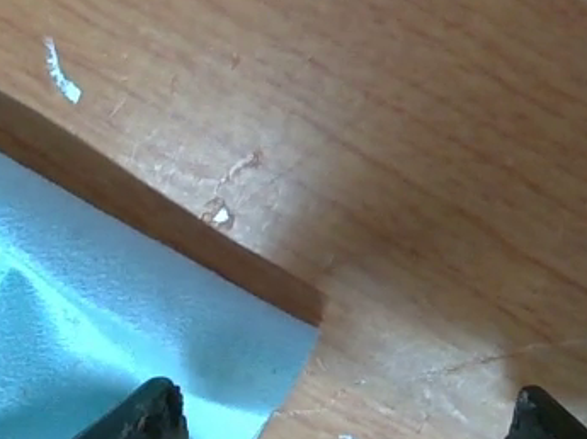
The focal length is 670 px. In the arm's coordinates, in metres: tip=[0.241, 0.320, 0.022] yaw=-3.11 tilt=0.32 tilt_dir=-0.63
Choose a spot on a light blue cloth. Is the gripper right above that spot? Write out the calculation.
Light blue cloth: at (11, 308)
Going straight down, the gripper lands at: (368, 363)
Gap right in the picture ≈ -0.064 m
Gap up in the picture ≈ 0.004 m
Picture right, in the arm's axes = (cos(yaw), sin(yaw)) = (cos(-3.11), sin(-3.11)) = (-1.000, -0.032)
Picture up, in the arm's axes = (-sin(yaw), cos(yaw)) = (0.032, -1.000)
Move = gap right * picture right + gap up * picture up = -0.064 * (-1.000, -0.032) + 0.004 * (0.032, -1.000) = (0.064, -0.002) m
New position = tip + move = (0.241, 0.320) + (0.064, -0.002) = (0.305, 0.318) m
Length of the move = sqrt(0.064^2 + (-0.002)^2) = 0.064 m
Lined up (within 0.02 m)? 0.064 >= 0.02, so no
